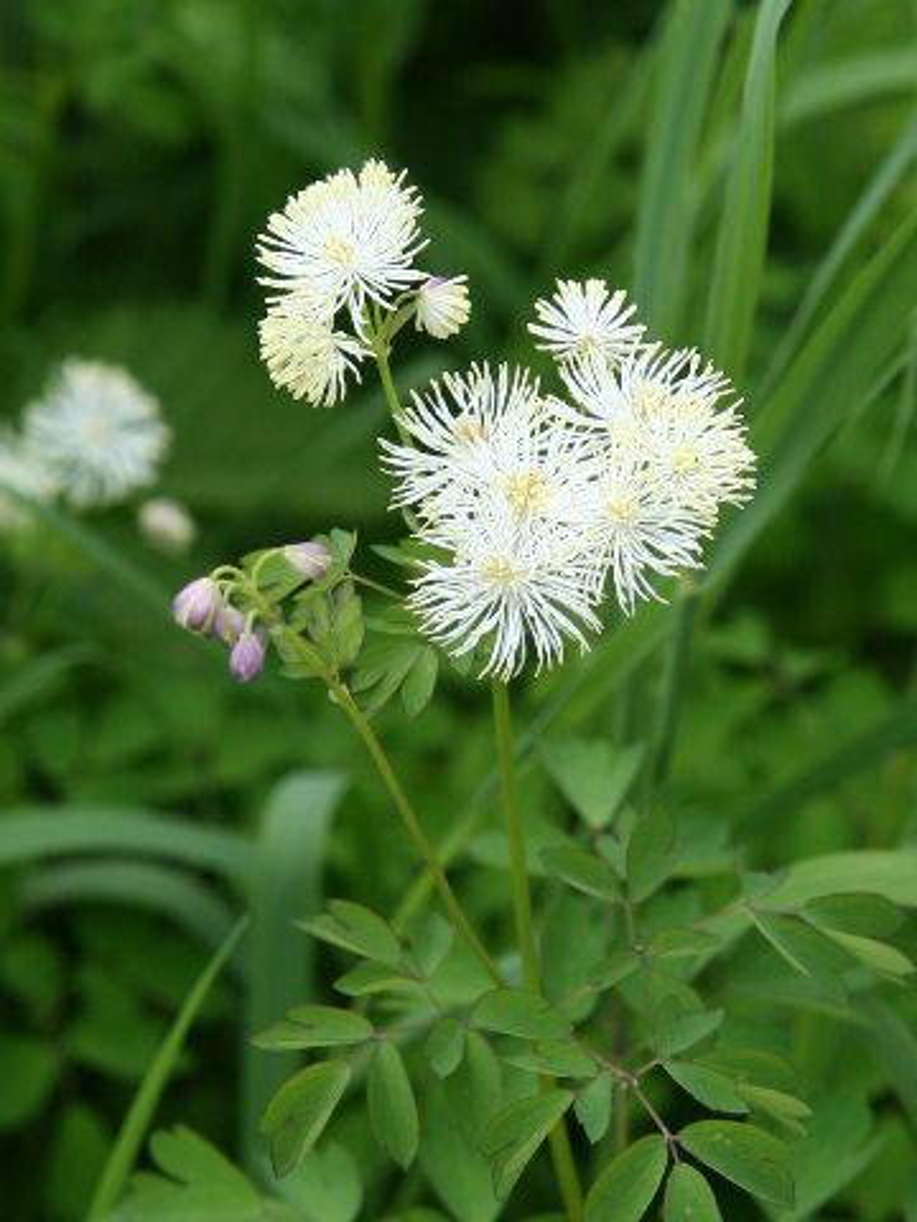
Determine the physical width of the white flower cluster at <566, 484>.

I'd say 5.4 cm.

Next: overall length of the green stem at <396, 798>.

Best guess, 6.0 cm.

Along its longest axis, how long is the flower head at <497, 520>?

About 4.3 cm.

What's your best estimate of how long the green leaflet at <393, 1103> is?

Looks like 1.9 cm.

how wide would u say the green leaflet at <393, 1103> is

The green leaflet at <393, 1103>: about 0.6 cm.

